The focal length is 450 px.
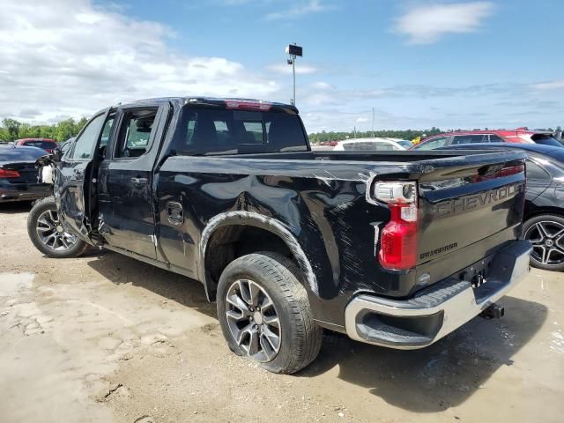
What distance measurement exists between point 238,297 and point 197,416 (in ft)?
2.85

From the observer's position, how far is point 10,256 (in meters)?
6.36

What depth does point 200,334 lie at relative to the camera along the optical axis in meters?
3.83

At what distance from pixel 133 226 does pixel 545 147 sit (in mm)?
5155

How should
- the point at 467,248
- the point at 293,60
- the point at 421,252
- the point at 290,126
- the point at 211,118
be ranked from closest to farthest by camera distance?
the point at 421,252 → the point at 467,248 → the point at 211,118 → the point at 290,126 → the point at 293,60

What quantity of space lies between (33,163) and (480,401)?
9.81 metres

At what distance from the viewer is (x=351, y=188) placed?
2510 millimetres

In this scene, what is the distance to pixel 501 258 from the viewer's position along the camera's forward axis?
3301 millimetres

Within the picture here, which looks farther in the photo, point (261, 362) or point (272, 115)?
point (272, 115)

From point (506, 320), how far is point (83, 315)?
3.92 meters

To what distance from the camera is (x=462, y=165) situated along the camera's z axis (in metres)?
2.67

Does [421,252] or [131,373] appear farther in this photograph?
[131,373]

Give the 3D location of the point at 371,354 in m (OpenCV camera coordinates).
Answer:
(0.70, 1.11, 3.50)

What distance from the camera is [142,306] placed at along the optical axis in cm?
448

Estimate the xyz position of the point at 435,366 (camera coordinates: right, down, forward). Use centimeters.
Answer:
(113, 114, 330)

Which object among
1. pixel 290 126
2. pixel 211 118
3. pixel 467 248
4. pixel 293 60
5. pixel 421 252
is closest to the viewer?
pixel 421 252

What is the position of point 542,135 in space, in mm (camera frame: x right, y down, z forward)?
(5130, -1502, 8867)

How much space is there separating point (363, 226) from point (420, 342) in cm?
70

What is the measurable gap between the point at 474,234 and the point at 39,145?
901 inches

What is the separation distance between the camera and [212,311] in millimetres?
4344

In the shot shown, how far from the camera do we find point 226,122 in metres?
4.31

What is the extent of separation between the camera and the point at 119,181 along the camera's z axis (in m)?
4.29
